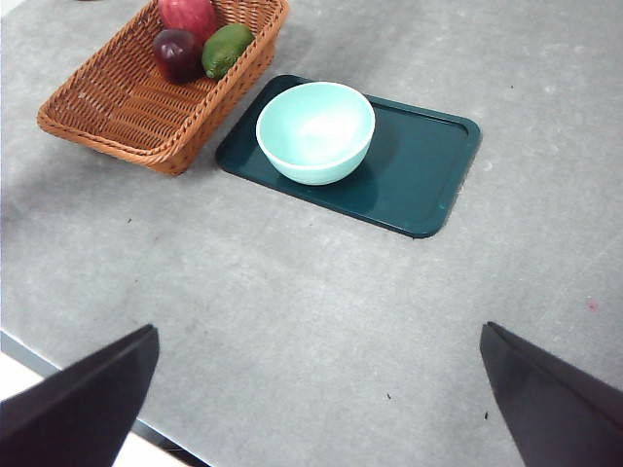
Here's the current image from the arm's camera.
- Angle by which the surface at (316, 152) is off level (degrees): 18 deg
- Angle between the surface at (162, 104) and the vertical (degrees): 88 deg
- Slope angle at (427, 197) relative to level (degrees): 1 deg
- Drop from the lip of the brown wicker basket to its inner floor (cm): 5.4 centimetres
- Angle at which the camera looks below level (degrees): 58 deg
